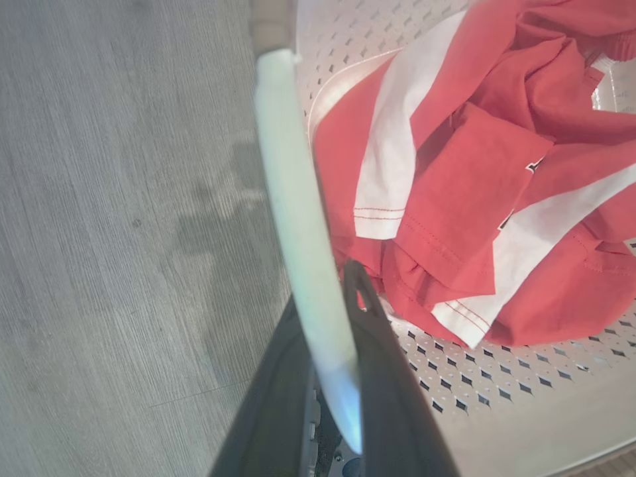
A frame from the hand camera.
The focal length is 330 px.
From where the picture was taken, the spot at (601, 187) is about 157 mm away.
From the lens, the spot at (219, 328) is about 431 mm away.
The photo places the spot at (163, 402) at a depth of 437 mm.
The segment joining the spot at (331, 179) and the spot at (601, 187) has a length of 144 mm.
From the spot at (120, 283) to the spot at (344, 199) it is 355 mm.
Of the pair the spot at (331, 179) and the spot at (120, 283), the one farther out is the spot at (120, 283).
